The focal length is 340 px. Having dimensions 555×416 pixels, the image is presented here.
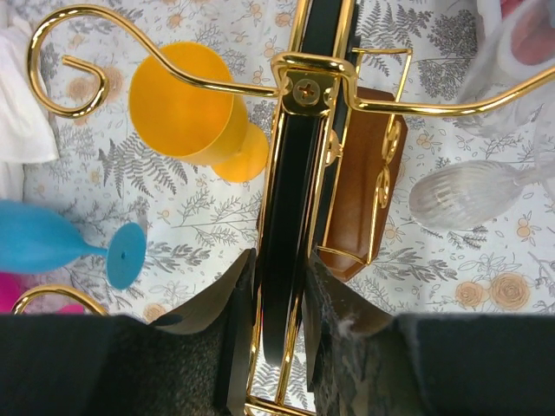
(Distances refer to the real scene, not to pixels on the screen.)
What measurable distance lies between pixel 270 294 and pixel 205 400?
0.07 m

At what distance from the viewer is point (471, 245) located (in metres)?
0.36

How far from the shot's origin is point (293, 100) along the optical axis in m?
0.11

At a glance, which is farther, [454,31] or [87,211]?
[87,211]

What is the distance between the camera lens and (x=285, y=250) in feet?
0.41

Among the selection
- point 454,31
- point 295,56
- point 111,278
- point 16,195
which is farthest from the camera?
point 16,195

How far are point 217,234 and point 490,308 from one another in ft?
1.02

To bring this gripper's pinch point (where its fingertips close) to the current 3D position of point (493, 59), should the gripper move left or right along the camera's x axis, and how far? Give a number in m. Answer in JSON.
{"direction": "right", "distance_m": 0.178}

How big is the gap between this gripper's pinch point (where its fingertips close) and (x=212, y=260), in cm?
26.7

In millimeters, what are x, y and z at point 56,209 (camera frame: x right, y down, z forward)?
(-288, -3, 432)

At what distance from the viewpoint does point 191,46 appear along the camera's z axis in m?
0.24

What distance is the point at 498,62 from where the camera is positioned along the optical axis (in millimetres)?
276

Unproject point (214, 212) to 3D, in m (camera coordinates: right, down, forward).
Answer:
(-0.078, 0.001, 0.404)

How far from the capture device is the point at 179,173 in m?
0.41

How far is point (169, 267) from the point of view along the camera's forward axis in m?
0.41

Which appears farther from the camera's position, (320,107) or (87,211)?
(87,211)

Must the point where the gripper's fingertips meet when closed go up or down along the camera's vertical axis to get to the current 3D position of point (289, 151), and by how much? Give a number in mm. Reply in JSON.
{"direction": "up", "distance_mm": 39}

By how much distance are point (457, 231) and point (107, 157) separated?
42.5cm

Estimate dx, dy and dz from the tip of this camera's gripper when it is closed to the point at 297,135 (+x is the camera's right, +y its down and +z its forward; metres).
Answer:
(0.006, -0.044, -0.037)

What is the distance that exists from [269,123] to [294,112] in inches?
11.86

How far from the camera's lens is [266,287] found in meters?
0.13

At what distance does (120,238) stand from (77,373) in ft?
1.20

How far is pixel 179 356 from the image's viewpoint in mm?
48

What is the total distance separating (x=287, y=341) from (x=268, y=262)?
0.04m

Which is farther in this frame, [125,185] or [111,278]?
[125,185]

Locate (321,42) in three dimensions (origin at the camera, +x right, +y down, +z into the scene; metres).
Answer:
(0.013, -0.056, 0.111)

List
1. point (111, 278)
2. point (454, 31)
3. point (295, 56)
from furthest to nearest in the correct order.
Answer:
point (454, 31)
point (111, 278)
point (295, 56)
